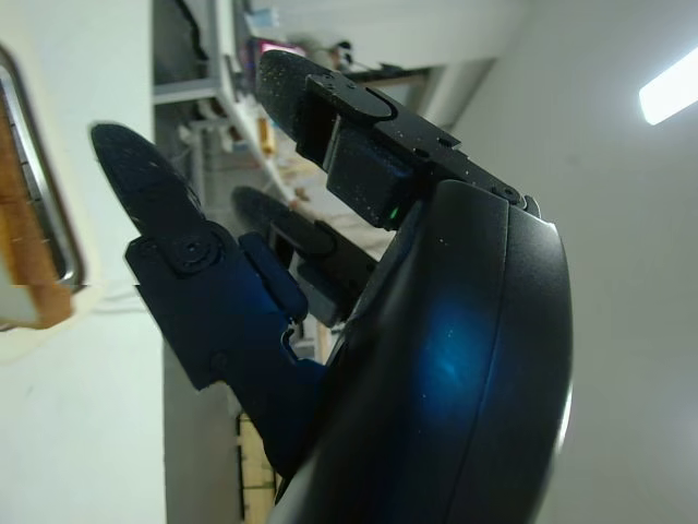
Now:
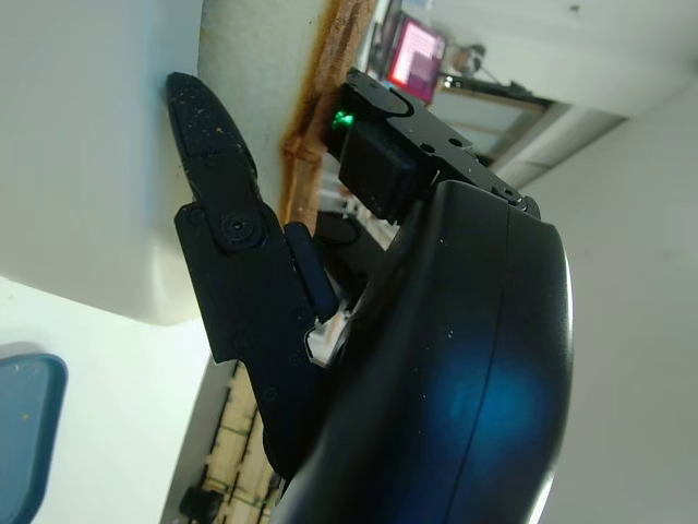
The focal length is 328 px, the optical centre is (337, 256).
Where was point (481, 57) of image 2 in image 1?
[349, 51]
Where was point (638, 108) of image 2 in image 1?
[500, 48]
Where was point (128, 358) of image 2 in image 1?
[53, 445]
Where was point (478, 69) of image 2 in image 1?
[351, 63]
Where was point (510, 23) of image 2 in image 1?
[362, 13]
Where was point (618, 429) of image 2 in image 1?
[594, 327]
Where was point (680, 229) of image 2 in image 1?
[572, 136]
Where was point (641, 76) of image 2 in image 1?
[491, 20]
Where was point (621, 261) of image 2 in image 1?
[537, 182]
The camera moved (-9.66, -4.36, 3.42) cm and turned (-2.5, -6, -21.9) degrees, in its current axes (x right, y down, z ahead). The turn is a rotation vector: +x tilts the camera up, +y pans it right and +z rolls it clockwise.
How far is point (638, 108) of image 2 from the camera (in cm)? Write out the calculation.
In image 1: (500, 48)
Lens distortion: too large to triangulate
Depth ≈ 269.7 cm
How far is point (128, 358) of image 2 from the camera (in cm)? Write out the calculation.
In image 1: (53, 445)
Lens distortion: too large to triangulate
Depth ≈ 35.5 cm
